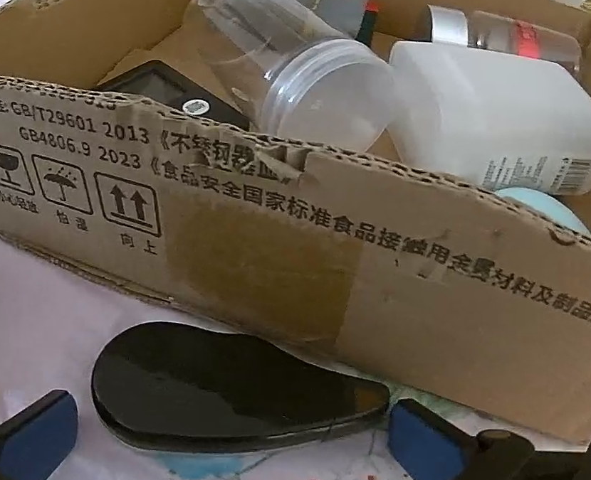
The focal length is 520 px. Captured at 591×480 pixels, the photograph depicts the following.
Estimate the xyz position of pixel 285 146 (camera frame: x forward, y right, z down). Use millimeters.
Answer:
(113, -2, -20)

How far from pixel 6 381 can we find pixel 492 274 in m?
0.144

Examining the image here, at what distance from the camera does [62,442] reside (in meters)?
0.114

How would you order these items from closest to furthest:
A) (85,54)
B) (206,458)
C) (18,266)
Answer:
(206,458) < (18,266) < (85,54)

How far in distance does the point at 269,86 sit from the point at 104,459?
0.132 m

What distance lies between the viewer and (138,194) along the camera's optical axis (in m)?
0.138

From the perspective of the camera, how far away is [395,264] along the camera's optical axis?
124mm

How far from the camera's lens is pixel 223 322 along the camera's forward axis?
0.547 ft

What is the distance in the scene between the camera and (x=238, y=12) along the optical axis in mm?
206

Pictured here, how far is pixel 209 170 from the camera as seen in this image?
12.4 cm

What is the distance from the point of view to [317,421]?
14.0cm

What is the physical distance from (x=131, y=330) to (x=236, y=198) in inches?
2.26

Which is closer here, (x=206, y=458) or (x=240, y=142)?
(x=240, y=142)

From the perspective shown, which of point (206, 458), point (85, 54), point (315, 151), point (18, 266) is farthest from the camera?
point (85, 54)

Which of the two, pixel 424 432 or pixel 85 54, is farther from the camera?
pixel 85 54

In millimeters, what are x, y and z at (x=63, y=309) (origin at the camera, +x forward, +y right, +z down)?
(166, -78, 23)

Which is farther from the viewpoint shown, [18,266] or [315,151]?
[18,266]

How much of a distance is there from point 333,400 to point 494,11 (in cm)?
26.0

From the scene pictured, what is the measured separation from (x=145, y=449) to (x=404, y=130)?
15.1 cm

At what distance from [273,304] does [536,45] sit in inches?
8.32

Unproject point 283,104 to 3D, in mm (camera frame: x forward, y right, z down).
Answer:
(174, -3, -46)

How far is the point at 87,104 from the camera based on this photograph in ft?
0.395

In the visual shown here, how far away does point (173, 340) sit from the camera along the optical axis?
6.03 inches
